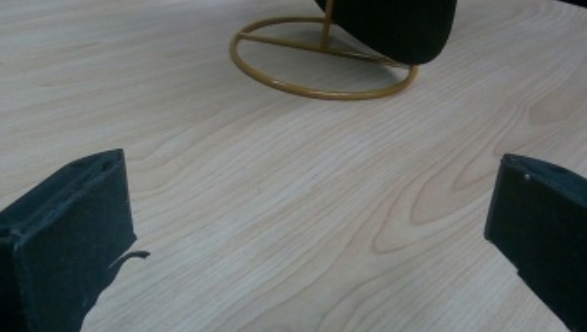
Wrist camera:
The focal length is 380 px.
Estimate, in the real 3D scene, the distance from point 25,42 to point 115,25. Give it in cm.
Somewhere around 7.6 centimeters.
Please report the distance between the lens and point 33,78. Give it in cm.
That's 25.3 centimeters.
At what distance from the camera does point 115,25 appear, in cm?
About 33.5 centimeters.
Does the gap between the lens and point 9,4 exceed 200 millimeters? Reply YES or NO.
YES.
